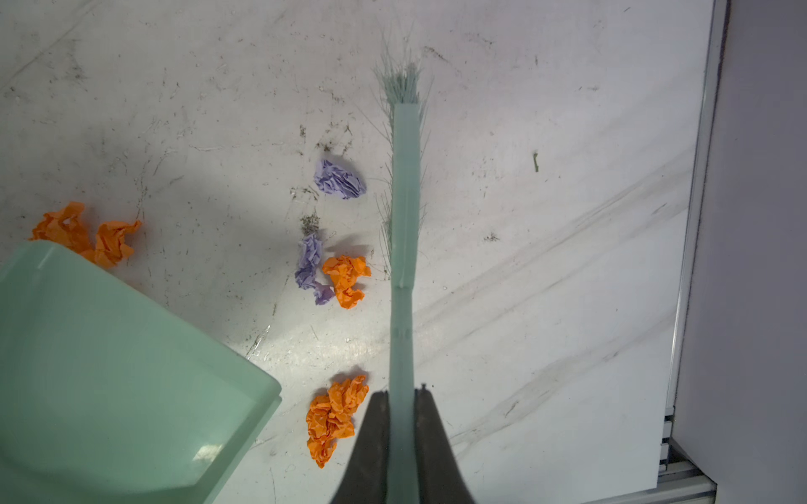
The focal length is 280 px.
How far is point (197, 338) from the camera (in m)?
0.16
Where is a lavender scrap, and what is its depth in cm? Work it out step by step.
Position in the image: (334, 181)
Edges: (315, 171), (362, 194)
Size in pixels = √((362 − 315)² + (194 − 171)²) = 52 px
Actual size ≈ 4.1 cm
Distance = focal length × actual size ÷ size in pixels = 280 × 4.1 ÷ 52 = 22.1 cm
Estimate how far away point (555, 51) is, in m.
0.23
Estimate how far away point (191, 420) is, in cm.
16.1
